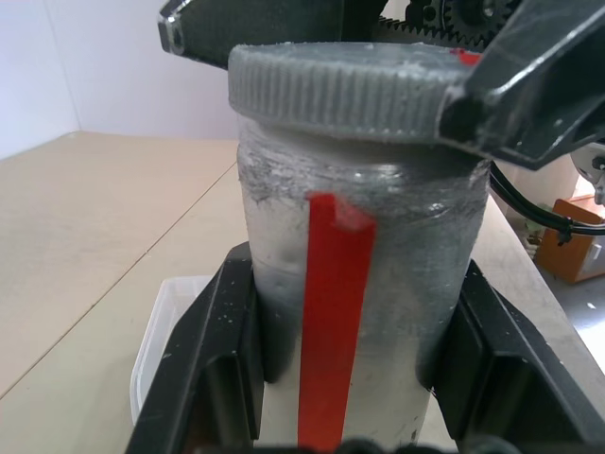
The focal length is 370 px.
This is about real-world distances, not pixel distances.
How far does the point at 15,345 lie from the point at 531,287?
43.8cm

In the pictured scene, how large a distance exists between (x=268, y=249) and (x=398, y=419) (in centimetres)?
4.7

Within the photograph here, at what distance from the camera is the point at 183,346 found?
6.0cm

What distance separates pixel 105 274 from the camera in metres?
0.35

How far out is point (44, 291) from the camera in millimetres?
332

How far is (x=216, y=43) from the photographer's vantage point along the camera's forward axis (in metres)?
0.06

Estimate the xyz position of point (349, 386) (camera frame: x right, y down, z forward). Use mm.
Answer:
(8, 29, 68)

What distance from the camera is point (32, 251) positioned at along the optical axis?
1.282ft

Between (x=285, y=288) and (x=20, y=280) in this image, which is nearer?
(x=285, y=288)

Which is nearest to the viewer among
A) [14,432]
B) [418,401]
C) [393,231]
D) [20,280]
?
[393,231]

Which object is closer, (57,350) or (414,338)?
(414,338)

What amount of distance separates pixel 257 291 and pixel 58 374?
0.26 m

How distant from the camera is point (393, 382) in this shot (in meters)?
0.07

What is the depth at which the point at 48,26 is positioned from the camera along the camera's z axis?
713 mm

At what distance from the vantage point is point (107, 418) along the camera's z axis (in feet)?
0.74

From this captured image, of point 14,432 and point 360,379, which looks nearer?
point 360,379

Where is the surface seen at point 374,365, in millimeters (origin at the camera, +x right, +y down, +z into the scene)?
(13, 25, 66)

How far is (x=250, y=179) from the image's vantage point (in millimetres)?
61

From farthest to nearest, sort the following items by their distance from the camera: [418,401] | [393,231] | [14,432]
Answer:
[14,432] > [418,401] > [393,231]

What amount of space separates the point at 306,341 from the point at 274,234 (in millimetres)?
20

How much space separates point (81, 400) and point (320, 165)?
264 millimetres

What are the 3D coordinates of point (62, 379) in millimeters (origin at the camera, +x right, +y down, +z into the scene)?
(-167, 104, 250)
